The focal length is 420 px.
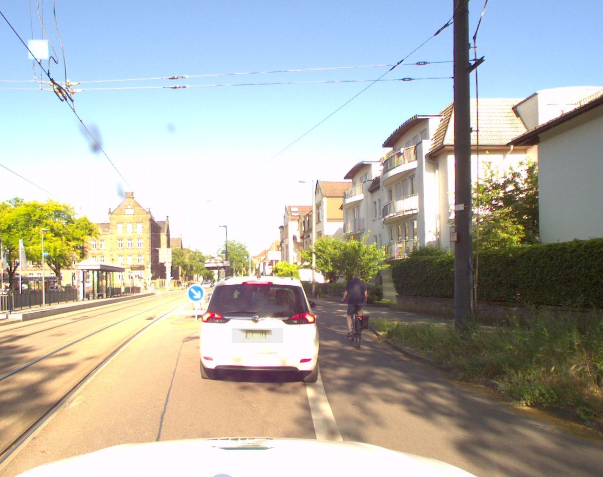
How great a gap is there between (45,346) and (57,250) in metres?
45.1

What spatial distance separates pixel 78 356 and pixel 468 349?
7.63 m

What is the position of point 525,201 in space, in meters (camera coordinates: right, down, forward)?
(9.18, -1.42, 19.57)

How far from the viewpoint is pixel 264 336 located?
5814 millimetres

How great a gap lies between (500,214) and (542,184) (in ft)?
6.11

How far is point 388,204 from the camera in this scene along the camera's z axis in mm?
29780

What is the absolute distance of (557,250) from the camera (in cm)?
1113

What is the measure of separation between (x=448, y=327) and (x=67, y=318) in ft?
51.2

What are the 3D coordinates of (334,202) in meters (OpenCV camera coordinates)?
(3.54, -4.03, 51.66)

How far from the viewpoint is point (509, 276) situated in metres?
12.6

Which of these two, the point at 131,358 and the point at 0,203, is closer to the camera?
the point at 131,358

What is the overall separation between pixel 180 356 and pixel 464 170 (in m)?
6.97

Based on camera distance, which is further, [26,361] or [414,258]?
[414,258]

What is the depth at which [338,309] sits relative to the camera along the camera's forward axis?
23.0 meters

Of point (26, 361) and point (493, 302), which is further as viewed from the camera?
point (493, 302)

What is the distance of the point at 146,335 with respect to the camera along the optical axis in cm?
1145

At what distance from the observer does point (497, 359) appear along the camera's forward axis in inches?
240

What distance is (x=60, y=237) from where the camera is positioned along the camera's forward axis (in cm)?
5234

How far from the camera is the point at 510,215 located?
19.6 metres

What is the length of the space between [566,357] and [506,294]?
7.63 m

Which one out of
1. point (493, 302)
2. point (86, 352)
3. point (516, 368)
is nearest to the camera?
point (516, 368)

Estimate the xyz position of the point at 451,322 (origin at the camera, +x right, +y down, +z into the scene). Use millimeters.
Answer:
(2773, 1613, 8392)

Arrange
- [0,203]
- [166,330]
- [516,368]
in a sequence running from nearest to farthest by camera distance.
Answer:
1. [516,368]
2. [166,330]
3. [0,203]
